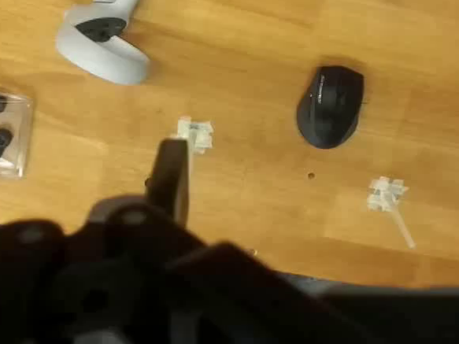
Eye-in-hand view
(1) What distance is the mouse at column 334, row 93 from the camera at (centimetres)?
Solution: Maybe 63.3 cm.
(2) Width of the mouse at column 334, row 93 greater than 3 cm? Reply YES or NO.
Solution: YES
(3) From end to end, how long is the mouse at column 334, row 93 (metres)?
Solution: It's 0.099 m long.
